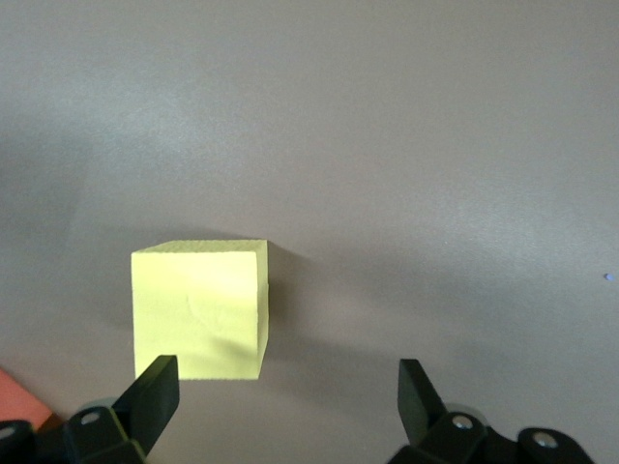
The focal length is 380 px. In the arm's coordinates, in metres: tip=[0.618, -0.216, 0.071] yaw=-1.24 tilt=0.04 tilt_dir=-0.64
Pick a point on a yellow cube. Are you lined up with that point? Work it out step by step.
Yellow cube: pixel (198, 308)
Where the gripper would land: (293, 324)
Error right in the image ≈ -0.043 m
Error up in the image ≈ 0.026 m
Image right, in the arm's axes = (cos(yaw), sin(yaw)) = (cos(-1.24), sin(-1.24)) = (0.325, -0.946)
Image up, in the arm's axes = (-sin(yaw), cos(yaw)) = (0.946, 0.325)
Move = error right · image right + error up · image up = -0.043 · (0.325, -0.946) + 0.026 · (0.946, 0.325) = (0.011, 0.049) m
Goal = tip + move = (0.618, -0.216) + (0.011, 0.049) = (0.629, -0.167) m
Distance to move = √(0.011² + 0.049²) = 0.050 m
Lined up (within 0.02 m)? 0.050 ≥ 0.02, so no
